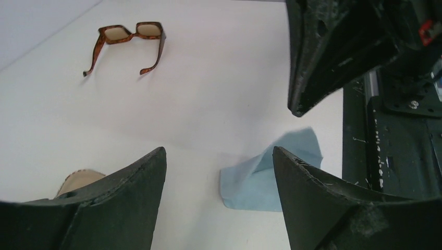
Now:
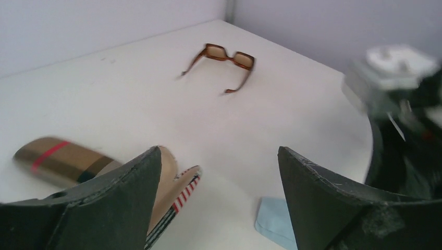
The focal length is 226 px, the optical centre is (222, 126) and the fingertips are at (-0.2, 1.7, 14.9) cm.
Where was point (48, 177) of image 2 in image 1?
out of view
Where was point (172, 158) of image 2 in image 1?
[99, 175]
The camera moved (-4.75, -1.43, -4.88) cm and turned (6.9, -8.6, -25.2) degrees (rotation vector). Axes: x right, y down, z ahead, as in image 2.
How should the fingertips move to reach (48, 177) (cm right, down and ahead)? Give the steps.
In image 1: out of view, so can't triangulate
Estimated depth: about 28.9 cm
Right of the camera: about -22.6 cm
Down from the camera: about 6.6 cm
Offset = (right, down, depth) - fingertips = (-22.6, 6.6, 28.9) - (-0.2, 1.7, 14.9) = (-22.4, 4.9, 14.0) cm
Is that point where the fingertips would close? no
